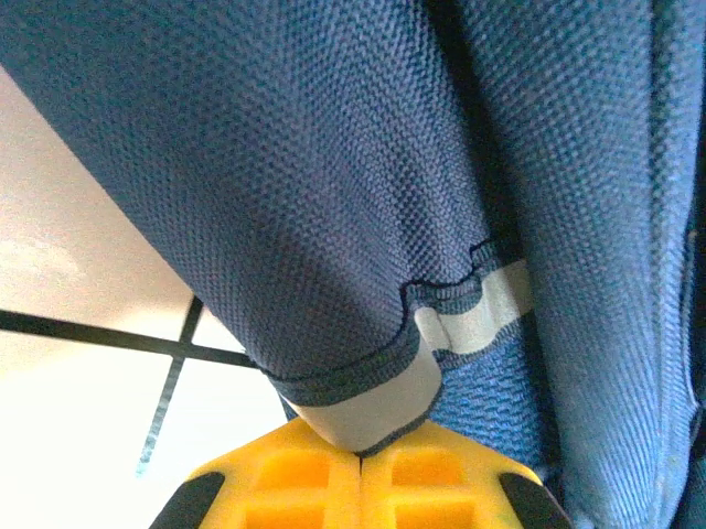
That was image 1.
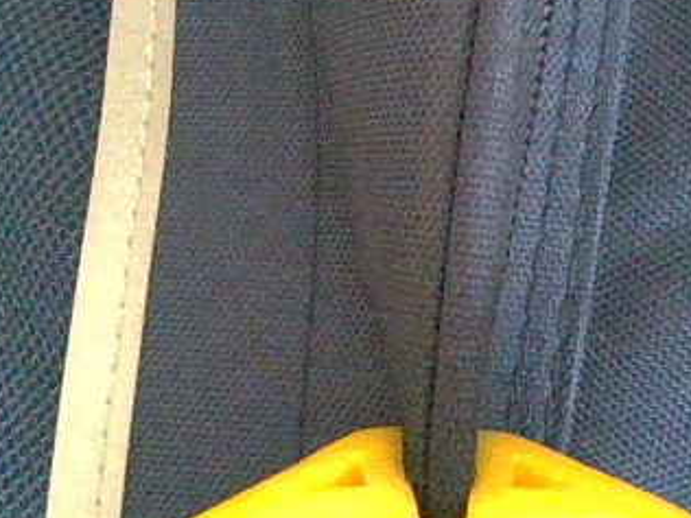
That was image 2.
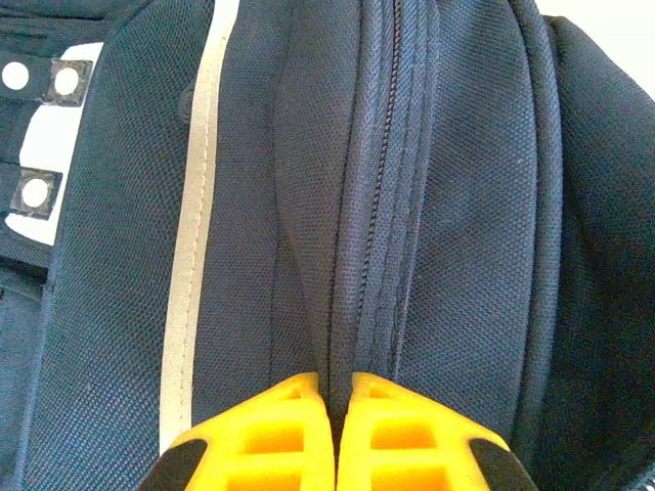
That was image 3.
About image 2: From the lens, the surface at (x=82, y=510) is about 12 centimeters away.
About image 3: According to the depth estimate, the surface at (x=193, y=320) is 12 centimeters from the camera.
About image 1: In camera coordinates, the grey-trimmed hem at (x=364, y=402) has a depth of 6 centimeters.
